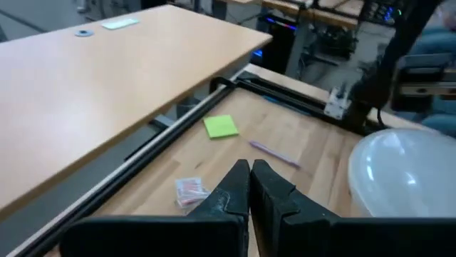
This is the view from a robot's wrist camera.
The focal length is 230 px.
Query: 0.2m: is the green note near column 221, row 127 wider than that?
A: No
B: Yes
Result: A: No
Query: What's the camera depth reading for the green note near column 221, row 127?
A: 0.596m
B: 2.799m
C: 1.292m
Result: A: 0.596m
